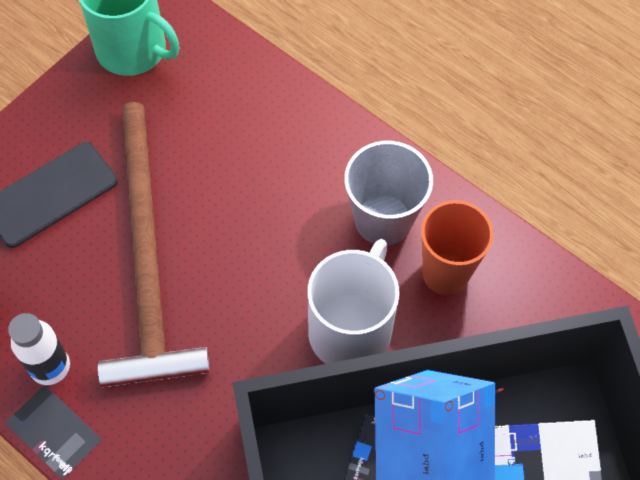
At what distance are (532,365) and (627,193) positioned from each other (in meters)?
1.111

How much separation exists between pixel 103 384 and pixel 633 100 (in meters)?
1.472

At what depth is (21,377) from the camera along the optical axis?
3.640 ft

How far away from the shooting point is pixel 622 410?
3.447 ft

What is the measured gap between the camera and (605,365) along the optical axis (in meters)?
1.076

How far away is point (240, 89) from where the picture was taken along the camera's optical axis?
126.5cm

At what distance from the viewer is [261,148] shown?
1.230m

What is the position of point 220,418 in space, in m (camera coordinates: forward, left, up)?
(1.092, 0.101, -0.181)

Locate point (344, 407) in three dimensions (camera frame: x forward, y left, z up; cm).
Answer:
(108.6, -2.5, -16.9)

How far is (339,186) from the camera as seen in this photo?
1.209 meters

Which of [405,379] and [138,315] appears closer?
[405,379]

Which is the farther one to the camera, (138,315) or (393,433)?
(138,315)

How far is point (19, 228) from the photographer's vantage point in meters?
1.175

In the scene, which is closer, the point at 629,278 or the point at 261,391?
the point at 261,391

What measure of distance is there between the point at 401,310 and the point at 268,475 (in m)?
0.225

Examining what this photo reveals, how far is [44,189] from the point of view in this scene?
47.09 inches
